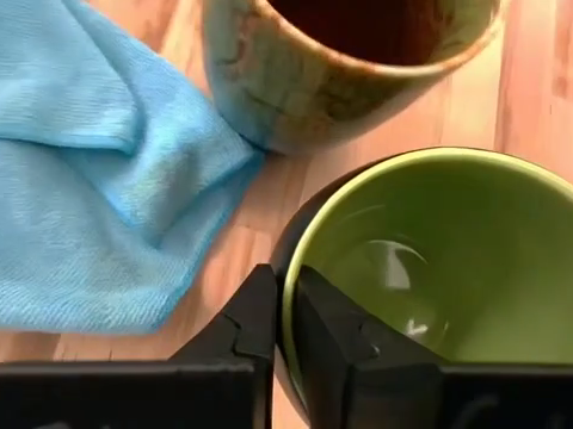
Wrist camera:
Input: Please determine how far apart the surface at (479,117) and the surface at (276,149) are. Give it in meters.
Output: 0.160
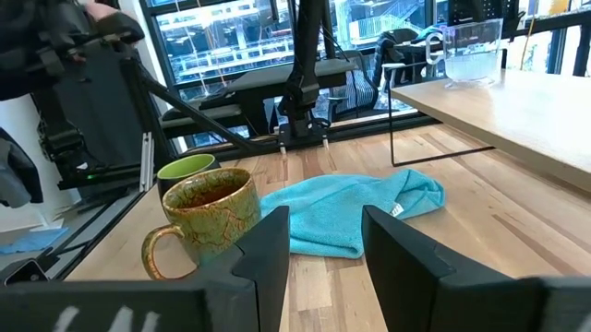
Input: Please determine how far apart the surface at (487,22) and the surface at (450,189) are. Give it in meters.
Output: 0.246
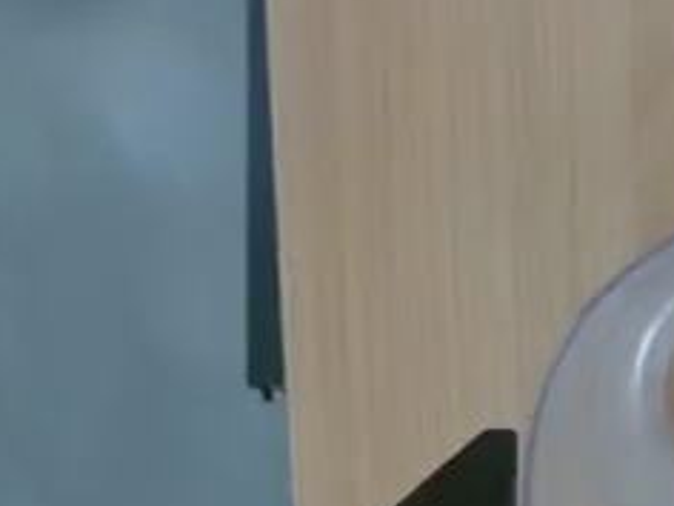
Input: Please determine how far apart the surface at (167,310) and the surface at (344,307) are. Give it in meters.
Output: 1.151
